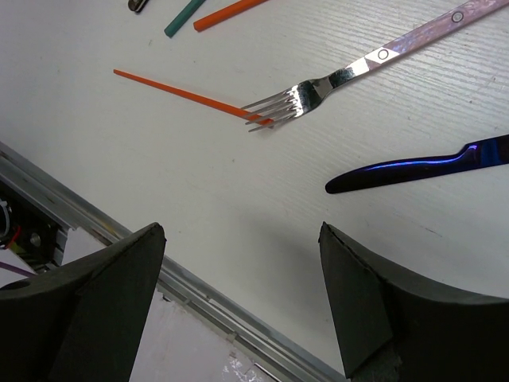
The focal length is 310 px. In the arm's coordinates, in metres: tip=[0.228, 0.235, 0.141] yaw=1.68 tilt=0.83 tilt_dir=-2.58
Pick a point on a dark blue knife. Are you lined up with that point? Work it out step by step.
Dark blue knife: at (488, 153)
Going straight down, the gripper lands at: (312, 194)
Error right in the image ≈ 0.119 m
Error up in the image ≈ 0.037 m
Image right, in the arm's axes = (cos(yaw), sin(yaw)) = (cos(1.68), sin(1.68)) = (-0.109, 0.994)
Image up, in the arm's axes = (-sin(yaw), cos(yaw)) = (-0.994, -0.109)
Move = error right × image right + error up × image up = 0.119 × (-0.109, 0.994) + 0.037 × (-0.994, -0.109) = (-0.050, 0.114) m
New position = tip + move = (0.228, 0.235) + (-0.050, 0.114) = (0.178, 0.349) m
Length of the move = √((-0.050)² + 0.114²) = 0.124 m
Lined up (within 0.02 m)? 0.124 ≥ 0.02, so no
